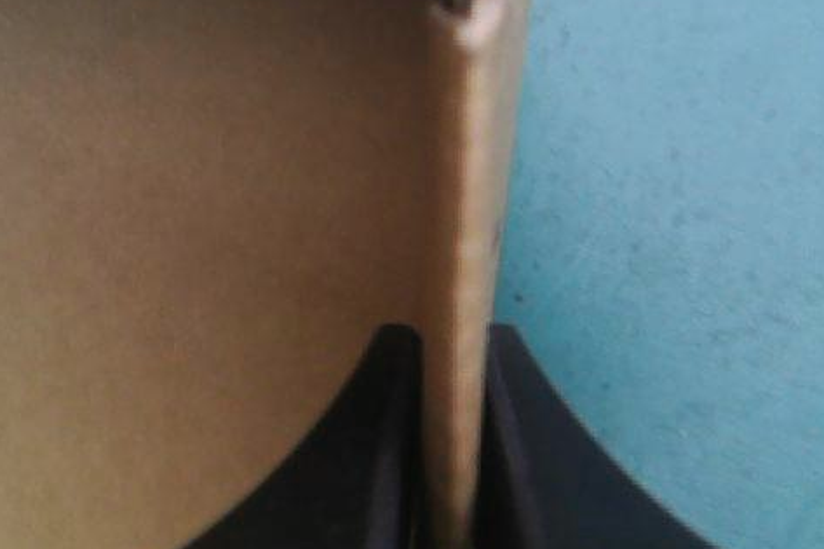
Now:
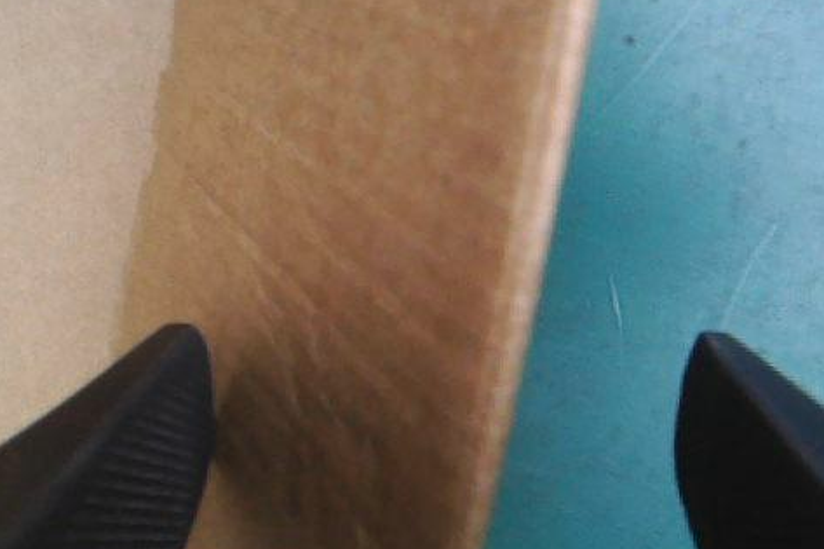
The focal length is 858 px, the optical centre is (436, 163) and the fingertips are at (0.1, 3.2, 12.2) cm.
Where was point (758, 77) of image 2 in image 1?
[615, 332]
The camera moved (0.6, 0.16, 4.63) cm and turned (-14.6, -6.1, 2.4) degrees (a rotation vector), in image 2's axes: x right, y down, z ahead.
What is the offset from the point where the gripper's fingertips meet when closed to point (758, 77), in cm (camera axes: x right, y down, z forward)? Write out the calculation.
In image 1: (615, 332)
Lens distortion: small
Corrected for the turn = (615, 332) rotated by (14.6, 6.1, -2.4) degrees = (712, 103)
Parallax in x = 712 - 758 = -46 px
Pixels from centre = 712 - 436 = 276 px
Depth = (focal length · move right - pixels from centre · move ahead) / parallax = (858 · 0.6 - 276 · 4.63) / (-46) = (514.8 - 1277.88) / (-46) = -763.08 / (-46) = 16.6 cm
Right of the camera = (x - centre x) · depth / focal length = (758 - 436) · 16.6 / 858 = 6.2 cm
Down from the camera = (y - centre y) · depth / focal length = (77 - 163) · 16.6 / 858 = -1.7 cm
From the fingertips = (right, down, depth) - fingertips = (6.2, -1.7, 16.6) - (0.1, 3.2, 12.2) = (6.1, -4.9, 4.4) cm
Between the fingers? no
